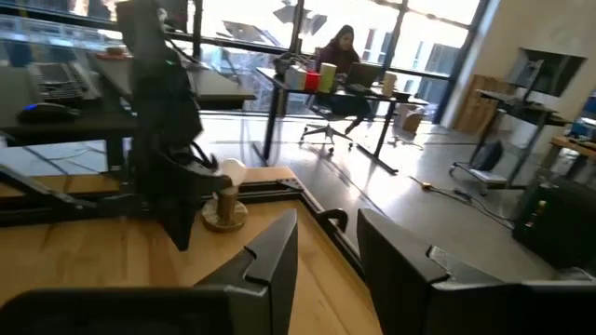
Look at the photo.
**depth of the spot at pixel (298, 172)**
2.83 m

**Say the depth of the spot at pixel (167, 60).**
0.41 m

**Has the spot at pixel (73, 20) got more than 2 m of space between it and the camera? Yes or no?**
Yes

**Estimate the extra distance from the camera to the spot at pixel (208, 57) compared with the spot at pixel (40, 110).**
2.63 m

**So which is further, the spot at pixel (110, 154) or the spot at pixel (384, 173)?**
The spot at pixel (384, 173)

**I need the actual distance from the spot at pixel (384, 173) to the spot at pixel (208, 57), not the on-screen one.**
2.34 m

